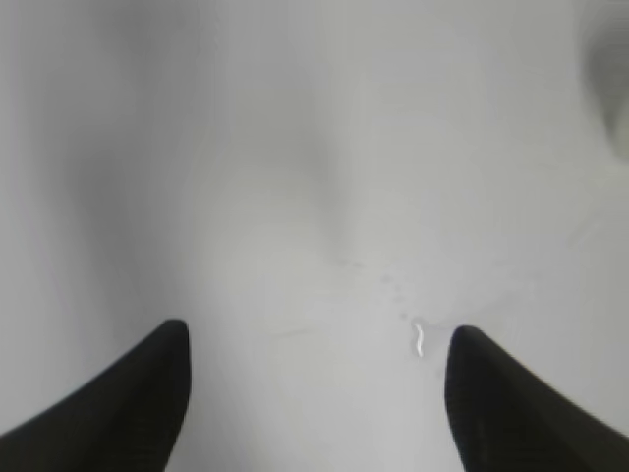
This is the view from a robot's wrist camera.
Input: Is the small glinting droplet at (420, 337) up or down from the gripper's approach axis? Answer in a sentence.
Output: For pointing at the small glinting droplet at (420, 337), the required vertical shift in the gripper's frame is down.
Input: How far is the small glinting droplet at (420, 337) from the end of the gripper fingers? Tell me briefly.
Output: Around 0.17 meters to the small glinting droplet at (420, 337).
